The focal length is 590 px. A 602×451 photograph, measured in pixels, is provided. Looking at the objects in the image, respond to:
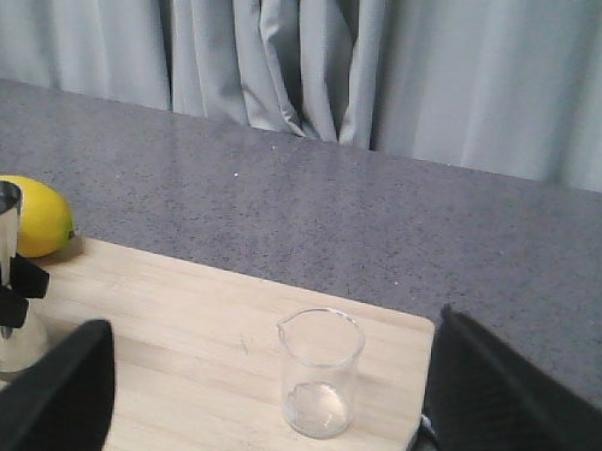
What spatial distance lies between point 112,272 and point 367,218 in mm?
257

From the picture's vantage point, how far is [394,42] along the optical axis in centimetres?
68.7

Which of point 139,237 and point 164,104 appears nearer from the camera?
point 139,237

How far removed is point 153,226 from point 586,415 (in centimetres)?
51.5

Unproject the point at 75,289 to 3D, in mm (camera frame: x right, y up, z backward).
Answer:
(-172, -49, -450)

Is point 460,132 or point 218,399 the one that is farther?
point 460,132

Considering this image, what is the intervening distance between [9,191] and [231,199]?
11.54 inches

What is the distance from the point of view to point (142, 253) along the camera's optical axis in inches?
19.47

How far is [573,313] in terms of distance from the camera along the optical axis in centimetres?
48.9

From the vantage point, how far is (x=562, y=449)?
75 mm

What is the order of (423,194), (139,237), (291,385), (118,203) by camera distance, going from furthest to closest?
(423,194) > (118,203) > (139,237) > (291,385)

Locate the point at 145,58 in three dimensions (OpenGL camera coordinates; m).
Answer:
(-0.212, 0.227, -0.786)

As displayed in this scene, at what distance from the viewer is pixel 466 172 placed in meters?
0.696

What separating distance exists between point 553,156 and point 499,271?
220 millimetres

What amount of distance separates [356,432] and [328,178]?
14.06 inches

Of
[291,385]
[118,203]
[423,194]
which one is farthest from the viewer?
[423,194]

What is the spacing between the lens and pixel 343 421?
35.4 centimetres

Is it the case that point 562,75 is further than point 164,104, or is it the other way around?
point 164,104

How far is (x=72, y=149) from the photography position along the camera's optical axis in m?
0.696

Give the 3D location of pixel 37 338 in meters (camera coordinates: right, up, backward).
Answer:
(-0.170, -0.073, -0.382)

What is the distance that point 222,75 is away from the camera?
756 mm

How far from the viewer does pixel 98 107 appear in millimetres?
814

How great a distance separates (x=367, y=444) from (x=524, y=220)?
346mm
